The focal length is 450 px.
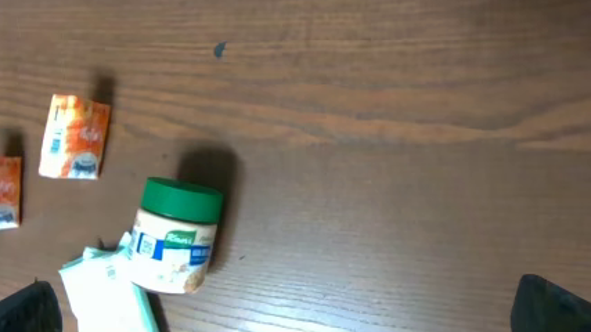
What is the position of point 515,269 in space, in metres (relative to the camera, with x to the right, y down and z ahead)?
(0.165, 0.077, 0.345)

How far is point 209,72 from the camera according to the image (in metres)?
0.414

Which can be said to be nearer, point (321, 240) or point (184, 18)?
point (321, 240)

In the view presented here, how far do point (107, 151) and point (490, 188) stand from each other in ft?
1.145

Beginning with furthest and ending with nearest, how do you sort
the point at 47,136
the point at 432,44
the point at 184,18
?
the point at 184,18
the point at 47,136
the point at 432,44

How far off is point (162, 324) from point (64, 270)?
109mm

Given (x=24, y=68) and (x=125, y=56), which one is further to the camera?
(x=24, y=68)

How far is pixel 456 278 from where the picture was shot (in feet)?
1.164

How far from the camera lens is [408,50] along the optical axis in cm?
37.1

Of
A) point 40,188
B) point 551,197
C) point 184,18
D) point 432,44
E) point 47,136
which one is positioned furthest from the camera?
point 40,188

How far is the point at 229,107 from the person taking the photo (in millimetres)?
408

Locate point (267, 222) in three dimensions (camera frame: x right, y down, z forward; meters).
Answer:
(-0.024, 0.049, 0.394)

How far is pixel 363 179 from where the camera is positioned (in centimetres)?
37.6

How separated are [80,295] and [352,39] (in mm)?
339

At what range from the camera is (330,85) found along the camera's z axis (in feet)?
1.266

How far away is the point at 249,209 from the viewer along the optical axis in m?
0.399

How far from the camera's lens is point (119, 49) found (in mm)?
440

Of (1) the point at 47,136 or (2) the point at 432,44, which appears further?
(1) the point at 47,136

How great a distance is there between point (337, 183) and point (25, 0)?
1.296 ft

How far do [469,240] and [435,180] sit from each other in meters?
0.052

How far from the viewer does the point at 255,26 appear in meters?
0.406

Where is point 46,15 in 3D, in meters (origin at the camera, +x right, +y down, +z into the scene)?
(-0.267, -0.161, 0.465)

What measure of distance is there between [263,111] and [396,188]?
13.3cm
